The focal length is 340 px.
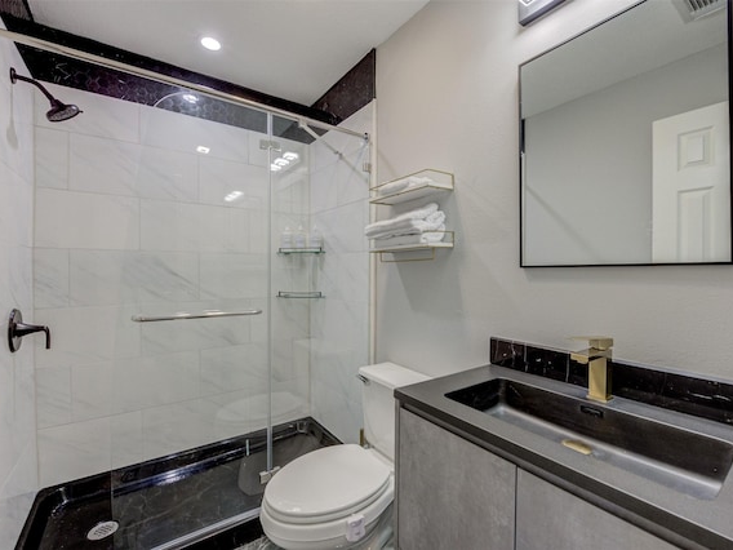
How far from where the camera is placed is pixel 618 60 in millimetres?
962

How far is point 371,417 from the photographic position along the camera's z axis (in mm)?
1599

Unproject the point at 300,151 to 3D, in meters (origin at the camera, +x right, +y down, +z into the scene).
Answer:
(-0.43, -0.80, 2.20)

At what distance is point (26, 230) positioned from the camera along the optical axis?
64.0 inches

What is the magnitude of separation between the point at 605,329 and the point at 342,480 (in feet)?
3.55

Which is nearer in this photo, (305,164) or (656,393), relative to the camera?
(656,393)

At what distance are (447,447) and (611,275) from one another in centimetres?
67

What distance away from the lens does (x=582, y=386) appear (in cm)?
101

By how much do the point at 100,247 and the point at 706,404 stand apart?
2.54 m

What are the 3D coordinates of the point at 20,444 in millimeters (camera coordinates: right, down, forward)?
(-1528, 747, 1502)

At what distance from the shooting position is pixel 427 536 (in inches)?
34.4

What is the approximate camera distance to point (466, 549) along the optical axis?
2.53ft

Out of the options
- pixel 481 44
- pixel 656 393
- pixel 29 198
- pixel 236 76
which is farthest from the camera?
pixel 236 76

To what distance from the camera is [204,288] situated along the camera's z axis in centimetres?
207

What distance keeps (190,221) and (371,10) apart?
1.49m

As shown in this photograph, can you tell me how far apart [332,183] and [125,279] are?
51.8 inches

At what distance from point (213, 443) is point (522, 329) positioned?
1948 mm

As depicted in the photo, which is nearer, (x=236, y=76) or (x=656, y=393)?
(x=656, y=393)

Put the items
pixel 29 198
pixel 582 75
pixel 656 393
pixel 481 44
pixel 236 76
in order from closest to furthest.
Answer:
pixel 656 393 < pixel 582 75 < pixel 481 44 < pixel 29 198 < pixel 236 76

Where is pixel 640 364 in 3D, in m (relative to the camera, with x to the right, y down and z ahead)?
(0.74, 0.24, 0.91)

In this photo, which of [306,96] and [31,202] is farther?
[306,96]

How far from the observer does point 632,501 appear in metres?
0.52

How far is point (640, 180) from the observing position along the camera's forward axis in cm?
92
